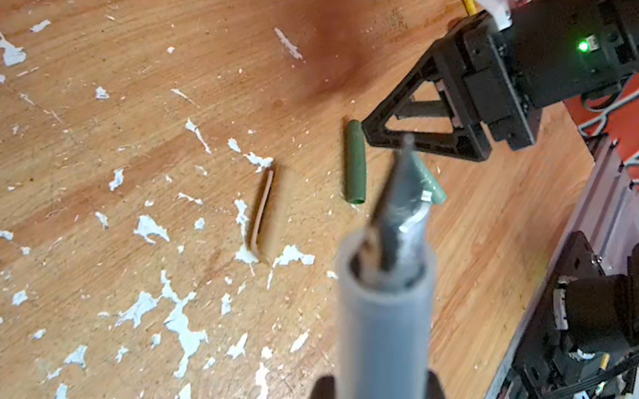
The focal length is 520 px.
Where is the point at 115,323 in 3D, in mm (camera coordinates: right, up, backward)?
(-96, -53, -275)

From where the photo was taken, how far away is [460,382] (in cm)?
41.3

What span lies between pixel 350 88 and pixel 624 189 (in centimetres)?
49.7

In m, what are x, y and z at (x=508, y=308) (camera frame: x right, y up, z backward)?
(0.169, -0.087, -0.468)

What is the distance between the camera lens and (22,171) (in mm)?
261

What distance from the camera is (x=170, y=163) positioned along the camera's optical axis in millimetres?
306

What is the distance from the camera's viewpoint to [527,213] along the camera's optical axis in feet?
1.724

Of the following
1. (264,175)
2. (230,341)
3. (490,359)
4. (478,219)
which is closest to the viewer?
(230,341)

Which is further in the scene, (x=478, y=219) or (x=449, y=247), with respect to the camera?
(x=478, y=219)

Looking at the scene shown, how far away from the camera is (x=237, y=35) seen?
0.350m

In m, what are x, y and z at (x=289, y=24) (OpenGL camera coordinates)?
(-0.021, 0.125, -0.382)

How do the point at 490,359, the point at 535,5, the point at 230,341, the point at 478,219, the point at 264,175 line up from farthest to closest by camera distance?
the point at 478,219 → the point at 490,359 → the point at 264,175 → the point at 230,341 → the point at 535,5

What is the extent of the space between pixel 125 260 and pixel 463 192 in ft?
0.970

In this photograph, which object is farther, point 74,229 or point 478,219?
point 478,219

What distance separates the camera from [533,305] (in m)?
0.499

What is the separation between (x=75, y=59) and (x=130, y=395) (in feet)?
0.527

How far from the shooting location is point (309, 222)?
357mm

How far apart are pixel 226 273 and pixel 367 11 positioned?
24.7 centimetres

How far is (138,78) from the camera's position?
0.302 metres

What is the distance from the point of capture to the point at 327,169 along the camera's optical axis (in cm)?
37.6

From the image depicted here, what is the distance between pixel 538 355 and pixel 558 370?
0.087ft

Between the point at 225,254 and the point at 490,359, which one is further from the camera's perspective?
the point at 490,359

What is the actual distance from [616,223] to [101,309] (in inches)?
24.11
